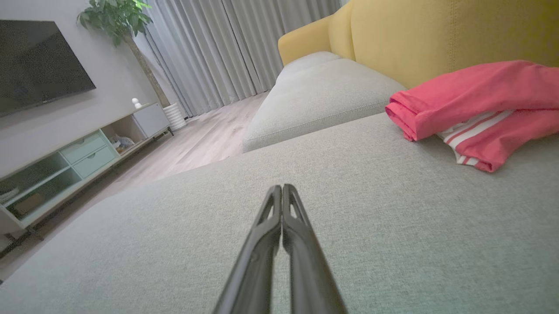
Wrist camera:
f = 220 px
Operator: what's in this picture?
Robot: A living room seen from a sofa seat, with a gripper in front, a folded red garment on the right, and a TV, low cabinet, plant and curtains behind.
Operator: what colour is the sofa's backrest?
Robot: Yellow
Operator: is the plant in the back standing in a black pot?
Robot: No, the pot is white.
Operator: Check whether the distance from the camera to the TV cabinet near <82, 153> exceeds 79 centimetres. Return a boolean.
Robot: true
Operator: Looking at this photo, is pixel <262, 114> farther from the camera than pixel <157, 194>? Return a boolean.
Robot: true
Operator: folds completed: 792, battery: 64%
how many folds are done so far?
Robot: 792 folds have been completed.
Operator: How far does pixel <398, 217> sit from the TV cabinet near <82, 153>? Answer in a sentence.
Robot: I'd say 245.7 centimetres.
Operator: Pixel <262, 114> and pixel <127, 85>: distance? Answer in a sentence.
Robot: My estimate is 297.0 centimetres.
